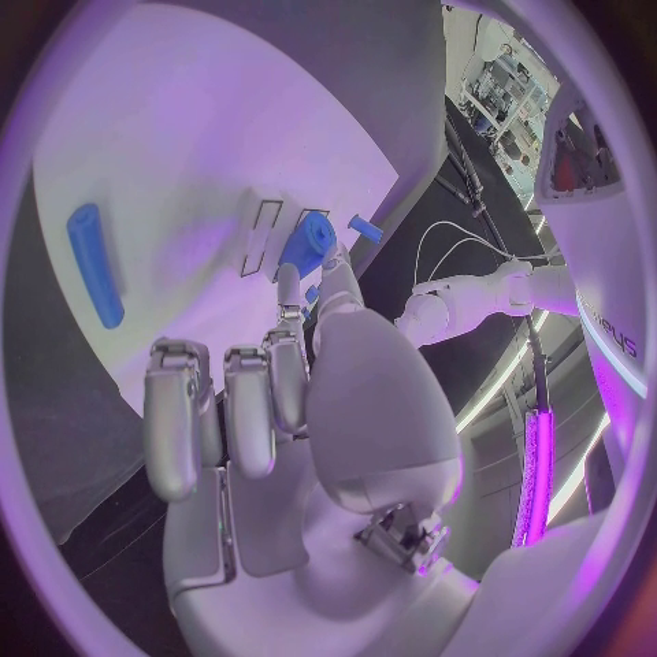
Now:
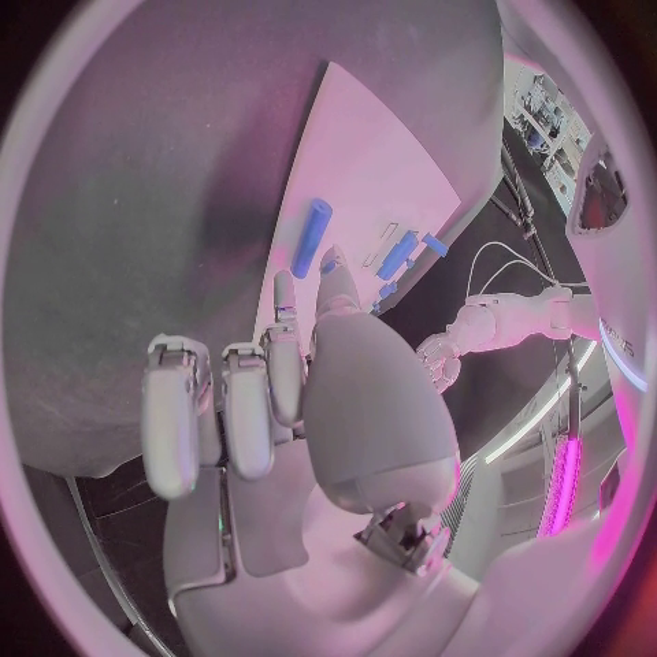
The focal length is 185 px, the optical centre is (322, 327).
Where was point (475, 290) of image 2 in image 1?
[424, 275]
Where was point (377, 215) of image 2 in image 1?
[243, 198]
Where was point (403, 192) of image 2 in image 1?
[286, 153]
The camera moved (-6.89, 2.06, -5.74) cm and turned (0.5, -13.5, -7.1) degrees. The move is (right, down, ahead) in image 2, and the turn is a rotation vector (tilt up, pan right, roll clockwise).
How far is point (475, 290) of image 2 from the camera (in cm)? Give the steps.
In image 1: (424, 275)
Lens distortion: too large to triangulate
Depth by eye: about 63.2 cm
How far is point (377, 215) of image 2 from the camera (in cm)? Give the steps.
In image 1: (243, 198)
Lens distortion: too large to triangulate
Depth by eye: about 16.1 cm
